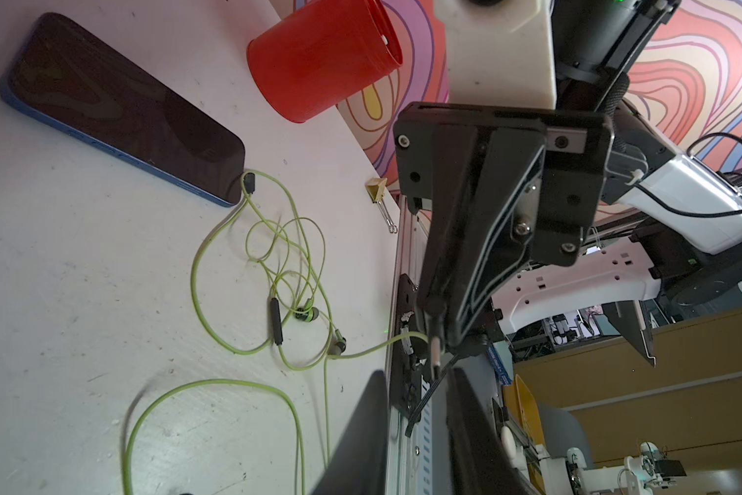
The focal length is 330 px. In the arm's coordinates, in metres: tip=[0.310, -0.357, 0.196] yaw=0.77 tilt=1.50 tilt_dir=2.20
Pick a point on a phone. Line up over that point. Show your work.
Phone: pixel (116, 112)
Going straight down, the gripper lands at: (50, 489)
Offset right in the image ≈ -0.104 m (measured parallel to the ground, though from here the point appears right of the landing spot)
Offset up in the image ≈ 0.165 m
Image right, in the arm's axes = (cos(yaw), sin(yaw)) = (cos(0.77), sin(0.77)) = (0.718, 0.696)
Image up, in the arm's axes = (-sin(yaw), cos(yaw)) = (-0.696, 0.718)
Move = offset right × image right + offset up × image up = -0.104 × (0.718, 0.696) + 0.165 × (-0.696, 0.718) = (-0.190, 0.046) m
New position = tip + move = (0.310, -0.357) + (-0.190, 0.046) = (0.120, -0.311) m
Distance to move = √((-0.190)² + 0.046²) = 0.195 m
Lined up before moving (within 0.02 m)? 0.195 ≥ 0.02, so no
